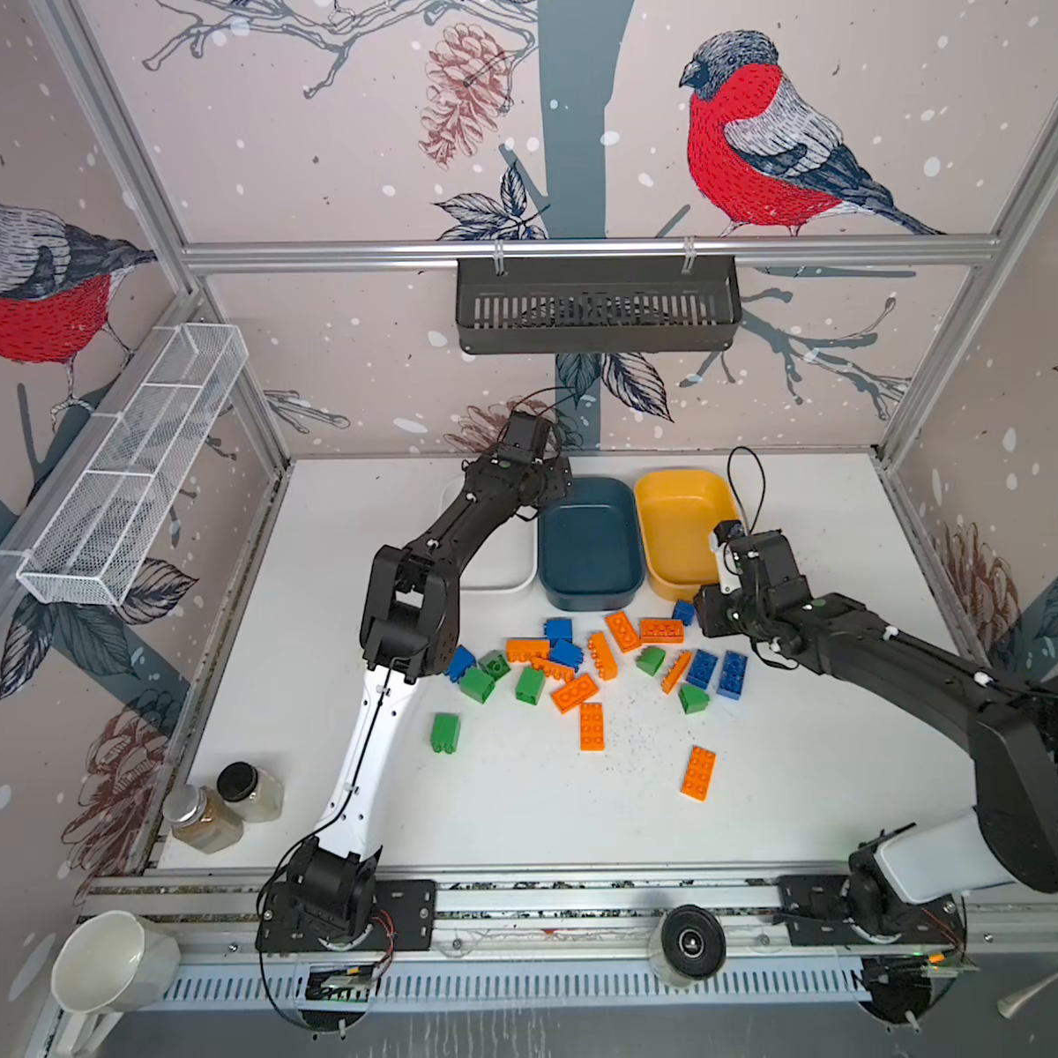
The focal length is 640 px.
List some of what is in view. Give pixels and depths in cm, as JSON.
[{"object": "orange lego brick vertical", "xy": [600, 648], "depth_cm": 95.6}, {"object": "orange lego brick", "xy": [652, 629], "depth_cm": 97.7}, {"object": "green lego brick", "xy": [693, 699], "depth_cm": 89.7}, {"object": "green lego brick", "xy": [475, 683], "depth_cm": 91.7}, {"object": "green lego brick", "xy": [529, 688], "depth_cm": 91.7}, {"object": "glass spice jar", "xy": [202, 819], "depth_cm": 73.4}]
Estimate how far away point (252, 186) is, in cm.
90.0
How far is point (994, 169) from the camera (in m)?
0.88
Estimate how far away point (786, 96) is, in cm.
82.6
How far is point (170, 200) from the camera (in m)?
0.90
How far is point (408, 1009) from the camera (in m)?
0.70
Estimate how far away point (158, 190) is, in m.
0.87
